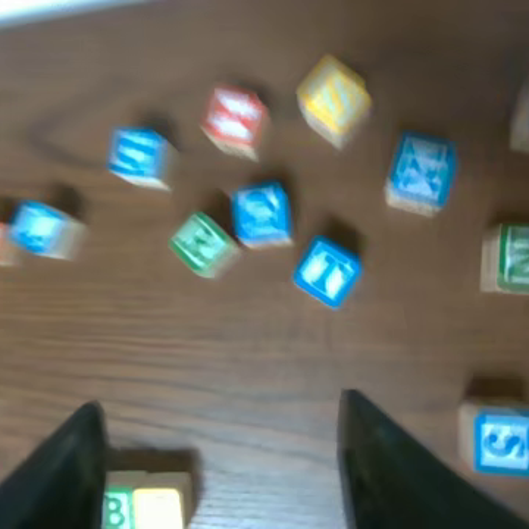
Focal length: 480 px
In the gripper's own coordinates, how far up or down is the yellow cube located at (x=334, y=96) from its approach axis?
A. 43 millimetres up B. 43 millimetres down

A.

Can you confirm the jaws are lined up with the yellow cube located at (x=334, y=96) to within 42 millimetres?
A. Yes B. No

B.

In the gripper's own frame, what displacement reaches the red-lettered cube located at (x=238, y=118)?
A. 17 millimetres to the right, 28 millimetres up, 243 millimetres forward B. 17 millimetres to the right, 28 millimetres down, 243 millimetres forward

A.

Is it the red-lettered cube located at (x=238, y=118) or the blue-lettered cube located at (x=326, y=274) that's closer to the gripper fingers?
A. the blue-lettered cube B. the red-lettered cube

A.

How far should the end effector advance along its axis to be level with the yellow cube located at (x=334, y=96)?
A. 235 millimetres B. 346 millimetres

A.

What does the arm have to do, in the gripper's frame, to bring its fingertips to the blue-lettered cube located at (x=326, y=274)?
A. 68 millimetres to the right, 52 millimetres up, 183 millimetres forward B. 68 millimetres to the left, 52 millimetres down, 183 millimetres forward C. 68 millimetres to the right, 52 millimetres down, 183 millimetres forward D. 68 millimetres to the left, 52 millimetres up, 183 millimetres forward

C.

